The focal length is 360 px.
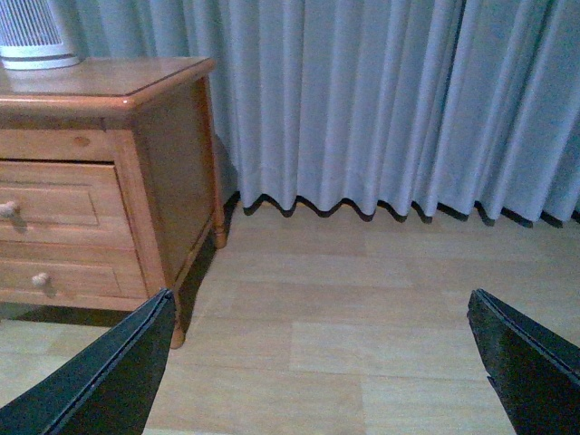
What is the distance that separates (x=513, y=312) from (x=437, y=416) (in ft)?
2.107

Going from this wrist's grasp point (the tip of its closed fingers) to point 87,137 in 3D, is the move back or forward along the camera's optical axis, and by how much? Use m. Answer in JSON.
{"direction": "forward", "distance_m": 0.400}

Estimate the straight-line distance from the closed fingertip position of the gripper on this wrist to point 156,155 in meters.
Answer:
0.533

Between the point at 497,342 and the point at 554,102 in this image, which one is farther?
the point at 554,102

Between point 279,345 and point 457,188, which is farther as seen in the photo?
point 457,188

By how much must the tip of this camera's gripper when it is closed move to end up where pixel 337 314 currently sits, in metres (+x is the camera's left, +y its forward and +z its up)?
(-0.099, 0.719, -0.189)

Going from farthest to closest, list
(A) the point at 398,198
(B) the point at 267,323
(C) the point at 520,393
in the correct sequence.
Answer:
(A) the point at 398,198 → (B) the point at 267,323 → (C) the point at 520,393

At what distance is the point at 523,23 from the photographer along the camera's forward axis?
846 mm

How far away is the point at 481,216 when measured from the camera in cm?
121.5

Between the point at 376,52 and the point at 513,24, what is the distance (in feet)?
1.051

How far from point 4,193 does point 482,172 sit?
1.130 meters

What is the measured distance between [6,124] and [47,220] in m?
0.154

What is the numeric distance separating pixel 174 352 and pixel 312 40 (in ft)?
2.657

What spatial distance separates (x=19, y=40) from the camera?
64.4 cm

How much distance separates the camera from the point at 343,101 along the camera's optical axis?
98.0 centimetres

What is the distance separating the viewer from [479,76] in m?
0.918

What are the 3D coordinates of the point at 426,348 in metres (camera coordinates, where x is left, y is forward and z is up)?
(-0.281, 0.741, -0.262)

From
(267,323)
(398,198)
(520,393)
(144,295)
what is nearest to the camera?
(520,393)

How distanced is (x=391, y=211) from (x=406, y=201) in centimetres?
13.5

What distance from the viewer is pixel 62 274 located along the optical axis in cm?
63.0

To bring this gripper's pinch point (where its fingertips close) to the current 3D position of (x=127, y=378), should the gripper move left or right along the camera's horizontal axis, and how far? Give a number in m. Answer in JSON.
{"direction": "left", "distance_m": 0.043}

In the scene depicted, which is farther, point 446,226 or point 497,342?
point 446,226

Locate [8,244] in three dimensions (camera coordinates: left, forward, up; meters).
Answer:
(0.478, 0.607, -0.038)

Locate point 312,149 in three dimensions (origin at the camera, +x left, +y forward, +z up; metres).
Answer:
(-0.065, 1.074, 0.216)

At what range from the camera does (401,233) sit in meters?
1.118

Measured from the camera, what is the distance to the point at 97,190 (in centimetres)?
54.5

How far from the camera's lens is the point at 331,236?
110.2 cm
